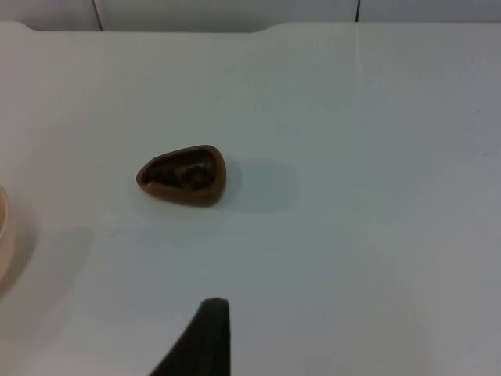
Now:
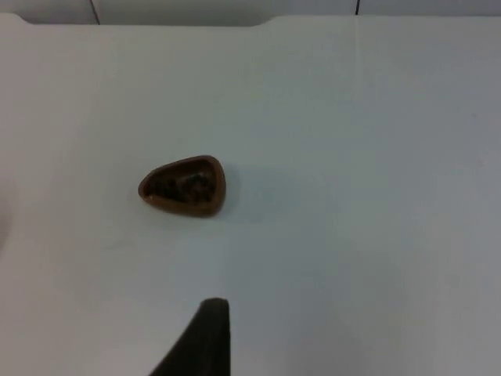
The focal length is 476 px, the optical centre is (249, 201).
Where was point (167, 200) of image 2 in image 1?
[166, 187]
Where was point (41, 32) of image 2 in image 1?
[45, 36]
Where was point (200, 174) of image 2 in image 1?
[200, 165]
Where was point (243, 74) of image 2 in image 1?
[245, 75]
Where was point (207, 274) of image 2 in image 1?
[205, 261]
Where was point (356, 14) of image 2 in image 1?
[356, 21]
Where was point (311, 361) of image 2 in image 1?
[316, 348]
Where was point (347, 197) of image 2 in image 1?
[350, 188]
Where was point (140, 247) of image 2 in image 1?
[136, 235]
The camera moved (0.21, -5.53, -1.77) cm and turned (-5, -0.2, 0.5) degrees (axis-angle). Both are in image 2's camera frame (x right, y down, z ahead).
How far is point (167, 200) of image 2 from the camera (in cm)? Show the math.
Match in image 1: (166, 187)
Lens distortion: small
With the camera's turn undone = (166, 187) rotated by (5, 0.2, -0.5) degrees = (167, 146)
Shift in y = 146 − 200 = -54 px
Pixels from centre = 146 − 201 = -55 px
Depth = (focal length × move down − pixels from centre × move ahead) / shift = (476 × (-5.53) − (-55) × (-1.77)) / (-54) = (-2632.28 − 97.35) / (-54) = -2729.63 / (-54) = 50.5 cm
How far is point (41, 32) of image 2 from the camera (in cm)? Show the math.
Match in image 1: (45, 36)
Lens distortion: small
With the camera's turn undone = (45, 36) rotated by (5, 0.2, -0.5) degrees = (38, -10)
Shift in y = -10 − 32 = -42 px
Pixels from centre = -10 − 201 = -211 px
Depth = (focal length × move down − pixels from centre × move ahead) / shift = (476 × (-5.53) − (-211) × (-1.77)) / (-42) = (-2632.28 − 373.47) / (-42) = -3005.75 / (-42) = 71.6 cm
